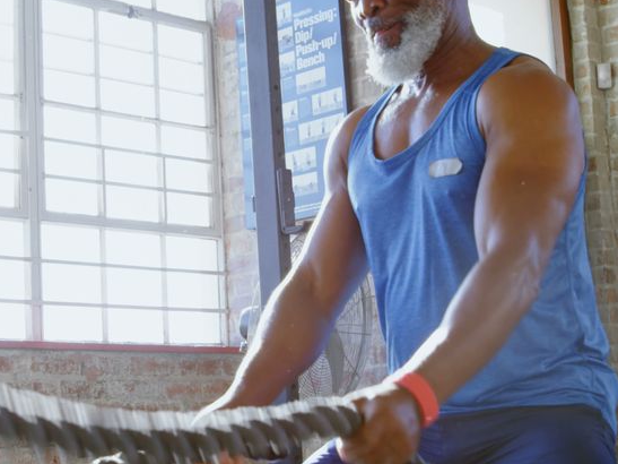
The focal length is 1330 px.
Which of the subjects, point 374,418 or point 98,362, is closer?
point 374,418

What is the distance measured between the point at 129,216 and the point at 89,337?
2.33ft

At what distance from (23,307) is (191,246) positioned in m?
1.15

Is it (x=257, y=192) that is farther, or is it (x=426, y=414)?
(x=257, y=192)

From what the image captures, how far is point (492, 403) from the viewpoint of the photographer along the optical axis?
73.4 inches

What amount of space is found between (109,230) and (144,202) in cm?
31

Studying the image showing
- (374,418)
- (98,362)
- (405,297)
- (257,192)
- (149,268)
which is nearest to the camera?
(374,418)

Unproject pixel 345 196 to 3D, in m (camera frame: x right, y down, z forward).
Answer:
(0.06, -0.06, 2.17)

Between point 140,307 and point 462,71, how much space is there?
16.4ft

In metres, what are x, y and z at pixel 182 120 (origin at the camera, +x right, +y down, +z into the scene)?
(-0.69, -0.61, 7.24)

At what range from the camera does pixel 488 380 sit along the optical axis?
186 centimetres

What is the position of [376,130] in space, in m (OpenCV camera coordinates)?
(0.11, -0.16, 2.12)

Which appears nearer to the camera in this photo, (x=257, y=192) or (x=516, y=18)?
(x=257, y=192)

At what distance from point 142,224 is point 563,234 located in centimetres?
522

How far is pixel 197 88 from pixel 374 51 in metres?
5.31

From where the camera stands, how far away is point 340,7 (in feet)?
20.5

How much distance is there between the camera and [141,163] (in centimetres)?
706

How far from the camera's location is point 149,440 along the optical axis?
3.68 feet

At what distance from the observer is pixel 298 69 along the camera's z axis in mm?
6404

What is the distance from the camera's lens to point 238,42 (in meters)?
7.22

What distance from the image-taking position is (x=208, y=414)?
139cm

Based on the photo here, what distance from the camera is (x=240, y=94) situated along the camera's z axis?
282 inches

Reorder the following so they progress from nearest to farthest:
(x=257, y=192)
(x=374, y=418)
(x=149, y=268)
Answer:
(x=374, y=418) → (x=257, y=192) → (x=149, y=268)
